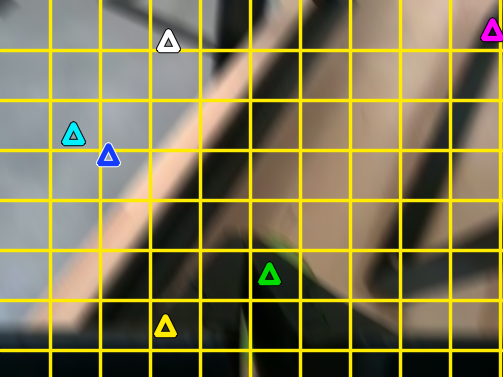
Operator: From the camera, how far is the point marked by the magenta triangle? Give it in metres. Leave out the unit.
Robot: 0.265
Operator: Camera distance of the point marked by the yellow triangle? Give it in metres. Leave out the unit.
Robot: 0.058
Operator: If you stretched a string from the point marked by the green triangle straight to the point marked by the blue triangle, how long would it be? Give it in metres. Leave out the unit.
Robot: 1.128
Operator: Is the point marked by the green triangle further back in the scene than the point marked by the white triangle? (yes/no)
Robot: no
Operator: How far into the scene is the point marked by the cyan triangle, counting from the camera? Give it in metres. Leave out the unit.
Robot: 1.133
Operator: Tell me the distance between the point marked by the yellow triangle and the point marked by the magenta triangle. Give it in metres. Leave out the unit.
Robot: 0.294
